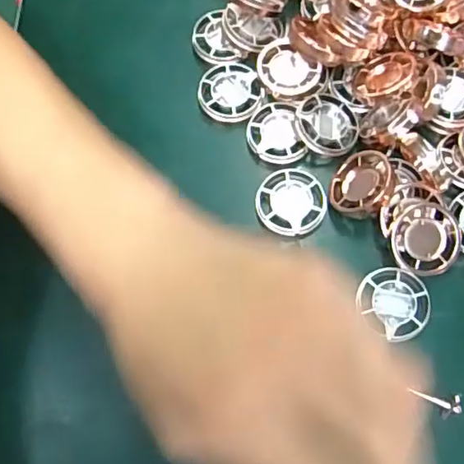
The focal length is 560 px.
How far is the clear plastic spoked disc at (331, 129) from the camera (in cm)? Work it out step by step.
Edge pixels: (295, 125), (358, 125)
Physical size ≈ 3.7 cm
Apparent size = 358 - 295 = 63 px
Depth = focal length * physical size / apparent size = 560 * 3.7 / 63 = 32.9 cm
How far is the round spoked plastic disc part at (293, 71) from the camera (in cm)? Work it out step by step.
Edge pixels: (260, 51), (311, 90)
Physical size ≈ 3.9 cm
Apparent size = sqrt((311 - 260)^2 + (90 - 51)^2) = 64 px
Depth = focal length * physical size / apparent size = 560 * 3.9 / 64 = 34.1 cm
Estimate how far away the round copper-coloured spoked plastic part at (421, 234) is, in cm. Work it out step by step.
Edge pixels: (425, 201), (425, 276)
Physical size ≈ 4.1 cm
Apparent size = 276 - 201 = 75 px
Depth = focal length * physical size / apparent size = 560 * 4.1 / 75 = 30.6 cm
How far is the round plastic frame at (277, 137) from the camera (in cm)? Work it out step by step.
Edge pixels: (276, 101), (276, 164)
Physical size ≈ 3.8 cm
Apparent size = 164 - 101 = 63 px
Depth = focal length * physical size / apparent size = 560 * 3.8 / 63 = 33.8 cm
